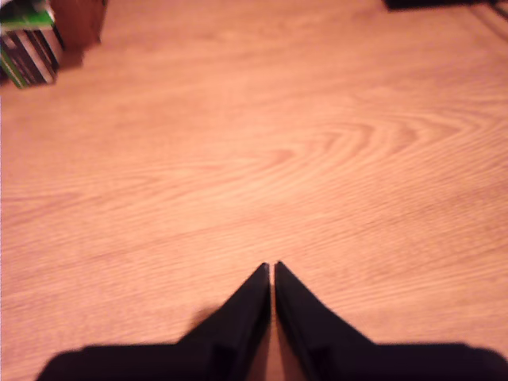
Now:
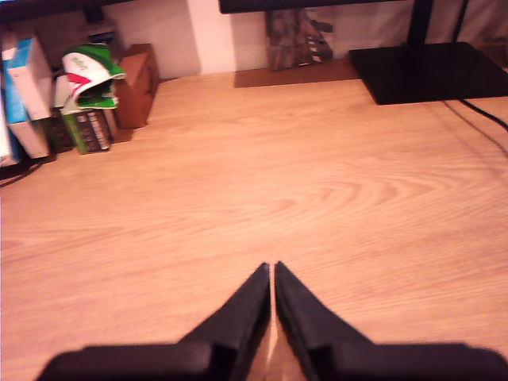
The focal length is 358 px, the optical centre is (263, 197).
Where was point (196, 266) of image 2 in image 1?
[176, 244]
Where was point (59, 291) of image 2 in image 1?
[11, 283]
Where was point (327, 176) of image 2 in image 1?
[330, 115]
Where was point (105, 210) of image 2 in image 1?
[58, 169]
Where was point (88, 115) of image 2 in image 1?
[19, 39]
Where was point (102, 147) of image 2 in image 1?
[46, 79]
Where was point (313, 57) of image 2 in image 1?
out of view
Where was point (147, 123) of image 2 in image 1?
[100, 42]
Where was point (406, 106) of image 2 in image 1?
[423, 13]
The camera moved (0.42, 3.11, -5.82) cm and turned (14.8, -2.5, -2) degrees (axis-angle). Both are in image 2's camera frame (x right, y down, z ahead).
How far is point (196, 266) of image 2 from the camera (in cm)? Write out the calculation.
In image 1: (176, 244)
Lens distortion: small
With the camera's turn undone = (176, 244) rotated by (-14.8, 2.5, 2) degrees = (184, 340)
Shift in y = 340 − 266 = 74 px
Pixels from centre = 340 − 197 = 143 px
Depth = (focal length × move down − pixels from centre × move ahead) ÷ shift = (358 × 3.11 − 143 × (-5.82)) ÷ 74 = (1113.38 − (-832.26)) ÷ 74 = 1945.64 ÷ 74 = 26.3 cm
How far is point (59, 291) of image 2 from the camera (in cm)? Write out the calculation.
In image 1: (11, 283)
Lens distortion: small
With the camera's turn undone = (11, 283) rotated by (-14.8, 2.5, 2) degrees = (6, 376)
Shift in y = 376 − 291 = 85 px
Pixels from centre = 376 − 197 = 179 px
Depth = (focal length × move down − pixels from centre × move ahead) ÷ shift = (358 × 3.11 − 179 × (-5.82)) ÷ 85 = (1113.38 − (-1041.78)) ÷ 85 = 2155.16 ÷ 85 = 25.4 cm
